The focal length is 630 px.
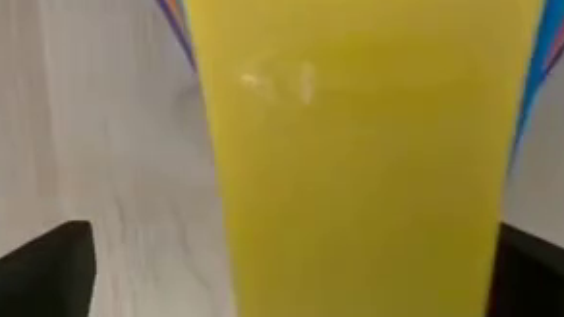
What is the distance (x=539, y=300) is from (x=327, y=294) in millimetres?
35

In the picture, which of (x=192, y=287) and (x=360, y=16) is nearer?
(x=360, y=16)

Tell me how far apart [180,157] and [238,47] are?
0.087 m

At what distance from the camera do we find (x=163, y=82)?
0.479 ft

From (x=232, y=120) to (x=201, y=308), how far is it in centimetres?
9.6

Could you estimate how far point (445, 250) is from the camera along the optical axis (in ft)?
0.232

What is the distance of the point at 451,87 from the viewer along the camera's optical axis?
2.51 inches

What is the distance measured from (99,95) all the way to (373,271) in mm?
99

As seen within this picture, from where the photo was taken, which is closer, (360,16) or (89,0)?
(360,16)

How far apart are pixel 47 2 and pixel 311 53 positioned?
0.352ft

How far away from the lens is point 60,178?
0.153m

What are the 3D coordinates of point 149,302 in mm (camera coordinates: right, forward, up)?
(-33, 154, -36)

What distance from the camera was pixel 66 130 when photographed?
0.151 m

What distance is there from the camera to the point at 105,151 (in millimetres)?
151

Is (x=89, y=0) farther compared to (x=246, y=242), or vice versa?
(x=89, y=0)

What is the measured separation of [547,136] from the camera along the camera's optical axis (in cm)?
13.5

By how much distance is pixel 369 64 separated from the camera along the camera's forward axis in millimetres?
63

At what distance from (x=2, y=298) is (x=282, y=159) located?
39 mm

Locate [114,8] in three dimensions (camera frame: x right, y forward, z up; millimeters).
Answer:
(-40, 145, 36)

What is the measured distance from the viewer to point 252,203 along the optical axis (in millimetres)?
69

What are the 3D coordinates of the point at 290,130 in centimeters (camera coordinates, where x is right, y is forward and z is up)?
(0.1, 6.6, 0.3)
